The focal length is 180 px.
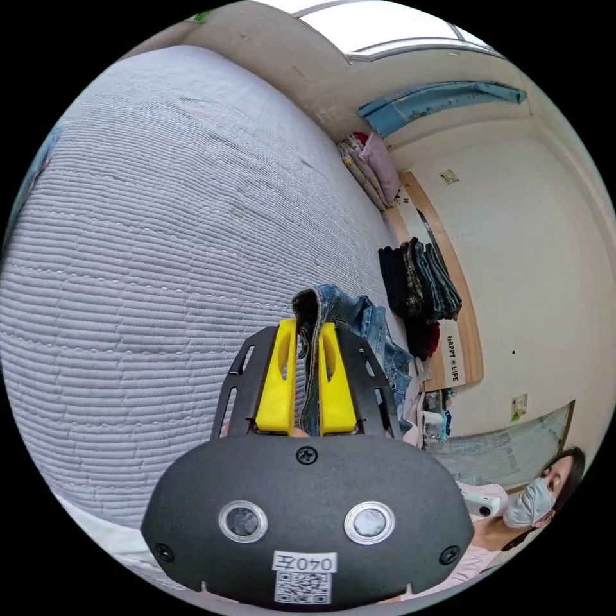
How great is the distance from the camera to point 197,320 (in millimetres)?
175

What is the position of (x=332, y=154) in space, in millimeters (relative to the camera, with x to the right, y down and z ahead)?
(134, -1049, 917)

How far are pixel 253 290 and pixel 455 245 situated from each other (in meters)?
1.724

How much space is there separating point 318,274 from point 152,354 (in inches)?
13.41

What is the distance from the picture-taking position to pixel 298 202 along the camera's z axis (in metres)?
0.414

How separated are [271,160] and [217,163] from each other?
19.6 centimetres

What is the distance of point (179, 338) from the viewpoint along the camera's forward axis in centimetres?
15.6

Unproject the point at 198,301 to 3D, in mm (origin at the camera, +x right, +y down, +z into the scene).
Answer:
(-128, -14, 181)

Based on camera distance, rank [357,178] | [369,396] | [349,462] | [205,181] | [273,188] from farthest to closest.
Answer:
[357,178]
[273,188]
[205,181]
[369,396]
[349,462]

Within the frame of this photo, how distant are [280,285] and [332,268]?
20.7cm

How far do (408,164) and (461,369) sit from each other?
2.060 meters

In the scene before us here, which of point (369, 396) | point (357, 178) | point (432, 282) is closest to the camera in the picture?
point (369, 396)

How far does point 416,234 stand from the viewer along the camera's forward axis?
137.4cm

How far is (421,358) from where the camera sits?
1.149 metres

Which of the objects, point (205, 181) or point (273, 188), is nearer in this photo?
point (205, 181)

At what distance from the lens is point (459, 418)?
1.080 m

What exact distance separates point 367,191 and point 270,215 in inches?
56.66

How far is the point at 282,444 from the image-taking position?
0.157 ft

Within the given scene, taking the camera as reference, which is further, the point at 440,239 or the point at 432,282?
the point at 440,239

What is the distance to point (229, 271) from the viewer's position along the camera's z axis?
223 mm

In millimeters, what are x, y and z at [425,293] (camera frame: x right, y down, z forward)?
(573, -103, 802)

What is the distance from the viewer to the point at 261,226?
0.291 metres

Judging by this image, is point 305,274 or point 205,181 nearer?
point 205,181
